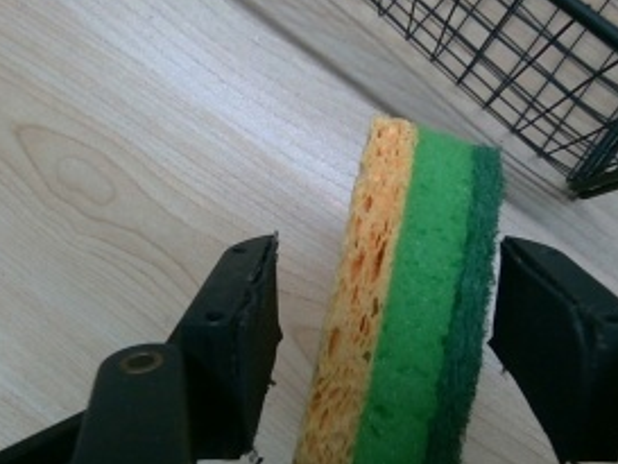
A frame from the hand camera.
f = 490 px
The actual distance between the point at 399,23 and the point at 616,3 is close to 82 mm.
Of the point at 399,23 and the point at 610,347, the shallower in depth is the point at 610,347.
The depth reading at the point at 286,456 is 173 mm.
